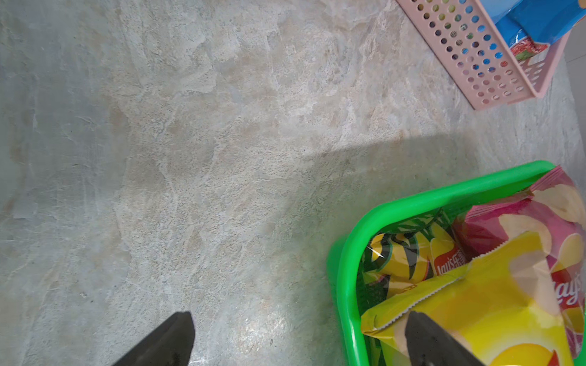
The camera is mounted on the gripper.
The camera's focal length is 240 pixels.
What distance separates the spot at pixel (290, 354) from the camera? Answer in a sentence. From where the picture was taken, the spot at pixel (290, 354) is about 25.4 cm away.
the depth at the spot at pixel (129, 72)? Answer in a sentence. From the look of it, the spot at pixel (129, 72) is 22.7 cm from the camera.
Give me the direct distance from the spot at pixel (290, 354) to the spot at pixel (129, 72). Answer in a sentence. distance from the spot at pixel (290, 354) to the spot at pixel (129, 72) is roughly 31.1 cm
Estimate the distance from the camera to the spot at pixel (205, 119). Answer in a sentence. The camera sees the spot at pixel (205, 119) at a depth of 24.6 cm.
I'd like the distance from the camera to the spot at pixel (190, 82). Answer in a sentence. The camera sees the spot at pixel (190, 82) at a depth of 24.4 cm.
